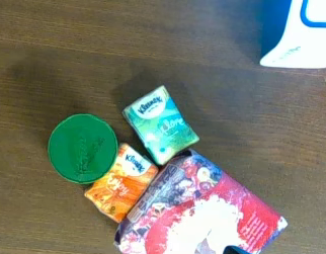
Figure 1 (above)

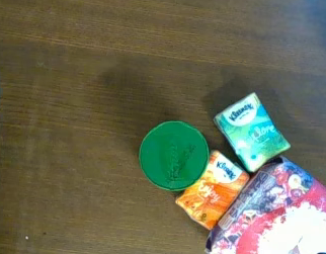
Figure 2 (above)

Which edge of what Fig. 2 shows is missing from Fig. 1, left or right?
left
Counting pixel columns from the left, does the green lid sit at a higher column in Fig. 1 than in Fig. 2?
no
